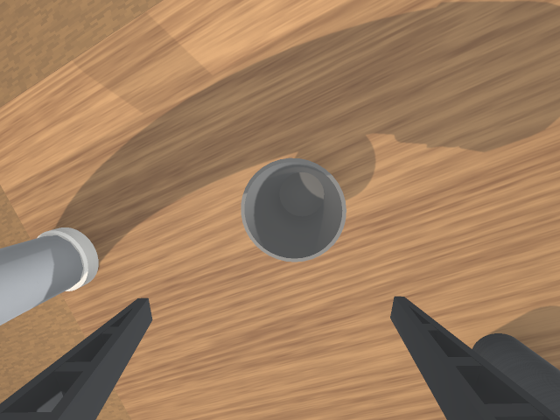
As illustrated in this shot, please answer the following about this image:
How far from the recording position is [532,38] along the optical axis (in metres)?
0.245

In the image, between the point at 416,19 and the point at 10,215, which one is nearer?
the point at 416,19

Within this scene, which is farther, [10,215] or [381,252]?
[10,215]

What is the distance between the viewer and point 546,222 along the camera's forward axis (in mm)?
273

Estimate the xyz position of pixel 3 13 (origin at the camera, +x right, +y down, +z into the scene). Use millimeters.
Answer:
(-1409, -1000, 1313)

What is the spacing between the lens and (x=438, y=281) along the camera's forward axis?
302mm

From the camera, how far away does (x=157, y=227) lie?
13.59 inches

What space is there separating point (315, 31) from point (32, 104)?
372 mm

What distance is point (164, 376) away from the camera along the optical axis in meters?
0.392

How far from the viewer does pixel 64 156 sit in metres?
0.347

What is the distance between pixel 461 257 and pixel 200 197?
31.7 centimetres

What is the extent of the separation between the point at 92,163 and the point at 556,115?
52.9 centimetres

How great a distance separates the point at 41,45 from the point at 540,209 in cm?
200.0

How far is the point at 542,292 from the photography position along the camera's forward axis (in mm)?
287

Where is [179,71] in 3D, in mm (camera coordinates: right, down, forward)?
(-117, -162, 302)

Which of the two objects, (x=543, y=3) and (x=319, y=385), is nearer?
(x=543, y=3)

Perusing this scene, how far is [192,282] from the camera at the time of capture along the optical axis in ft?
1.159
